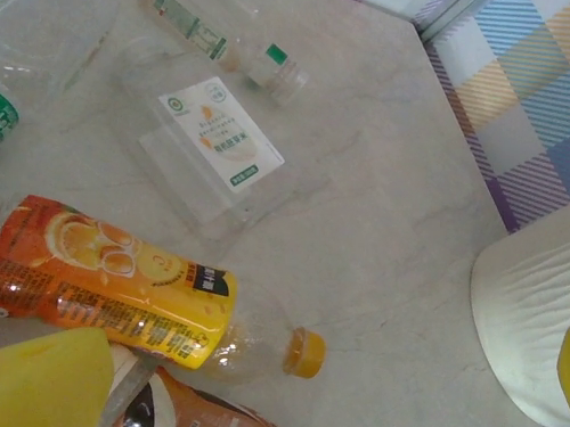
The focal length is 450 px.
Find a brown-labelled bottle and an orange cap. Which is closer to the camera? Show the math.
Brown-labelled bottle: at (200, 426), depth ≈ 23.5 cm
Orange cap: at (302, 352), depth ≈ 29.3 cm
Comparison: 23.5 < 29.3
Closer to the camera: brown-labelled bottle
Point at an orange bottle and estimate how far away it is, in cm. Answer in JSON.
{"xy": [104, 289], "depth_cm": 22.5}
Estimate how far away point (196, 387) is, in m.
0.282
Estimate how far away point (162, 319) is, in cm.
23.9
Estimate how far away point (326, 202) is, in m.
0.438
